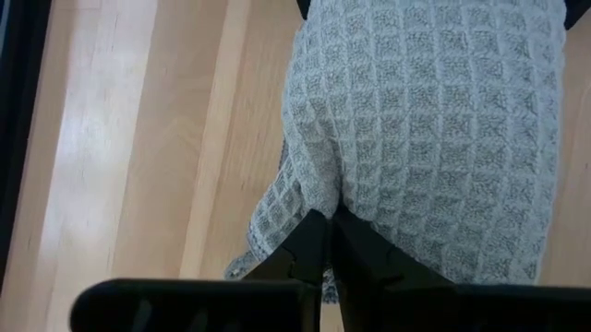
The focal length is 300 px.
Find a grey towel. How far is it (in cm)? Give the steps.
Position in the image: (423, 93)
Edge pixels: (282, 115), (557, 146)
Apparent span = √((557 − 282)² + (146 − 115)²) = 277 px
Actual span ≈ 8.5 cm
Distance = focal length × actual span / apparent span = 300 × 8.5 / 277 = 9.2 cm
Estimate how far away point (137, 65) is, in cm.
16.1
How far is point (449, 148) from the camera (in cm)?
8.8
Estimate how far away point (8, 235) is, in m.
0.193
